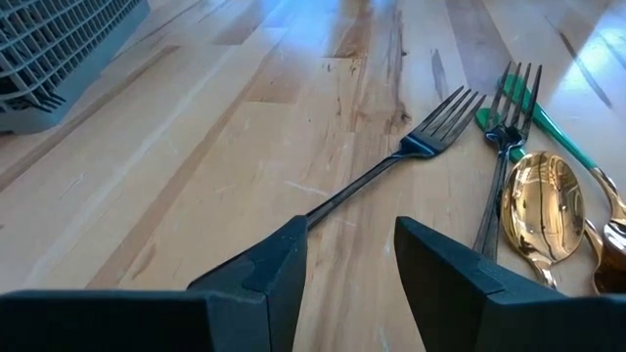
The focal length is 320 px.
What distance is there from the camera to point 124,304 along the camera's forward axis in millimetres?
34

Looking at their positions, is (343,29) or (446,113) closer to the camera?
(446,113)

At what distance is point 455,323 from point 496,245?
100 mm

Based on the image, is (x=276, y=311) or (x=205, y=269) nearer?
(x=276, y=311)

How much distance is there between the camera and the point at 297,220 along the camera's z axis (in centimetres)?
10.1

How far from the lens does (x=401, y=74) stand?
0.880 ft

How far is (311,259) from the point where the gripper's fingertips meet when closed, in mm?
45

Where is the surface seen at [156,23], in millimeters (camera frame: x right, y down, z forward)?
(-207, -200, 406)

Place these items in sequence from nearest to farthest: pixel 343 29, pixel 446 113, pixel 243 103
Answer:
pixel 446 113 < pixel 243 103 < pixel 343 29

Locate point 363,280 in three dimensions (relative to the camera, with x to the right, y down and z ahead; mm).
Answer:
(21, 45, 139)

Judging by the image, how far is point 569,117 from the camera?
0.691 feet

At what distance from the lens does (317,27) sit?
1.180 feet

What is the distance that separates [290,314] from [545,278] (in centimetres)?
11.5

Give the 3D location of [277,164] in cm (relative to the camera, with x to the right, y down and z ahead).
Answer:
(-2.4, -0.9, 19.8)

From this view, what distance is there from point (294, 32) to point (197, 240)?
0.278 metres

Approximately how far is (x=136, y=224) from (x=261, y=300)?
0.145m

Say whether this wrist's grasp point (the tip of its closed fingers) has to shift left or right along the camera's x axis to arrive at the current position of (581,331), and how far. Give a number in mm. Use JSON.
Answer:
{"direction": "right", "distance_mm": 21}

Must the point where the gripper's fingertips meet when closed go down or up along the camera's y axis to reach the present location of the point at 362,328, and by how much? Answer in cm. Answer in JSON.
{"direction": "down", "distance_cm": 4.0}

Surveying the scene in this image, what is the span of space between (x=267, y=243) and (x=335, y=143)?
13.7 centimetres

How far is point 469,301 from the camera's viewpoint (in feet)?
0.190

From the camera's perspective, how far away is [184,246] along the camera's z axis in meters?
0.157

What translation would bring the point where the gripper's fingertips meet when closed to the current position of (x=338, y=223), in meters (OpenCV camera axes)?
(0.002, 0.004, 0.053)

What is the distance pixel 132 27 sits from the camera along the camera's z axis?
38.8 centimetres

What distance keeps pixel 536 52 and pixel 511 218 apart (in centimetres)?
22.1

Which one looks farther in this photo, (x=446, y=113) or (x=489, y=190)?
(x=446, y=113)

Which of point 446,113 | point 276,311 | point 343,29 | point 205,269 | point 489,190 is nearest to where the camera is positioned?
point 276,311

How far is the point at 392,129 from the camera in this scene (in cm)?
21.6
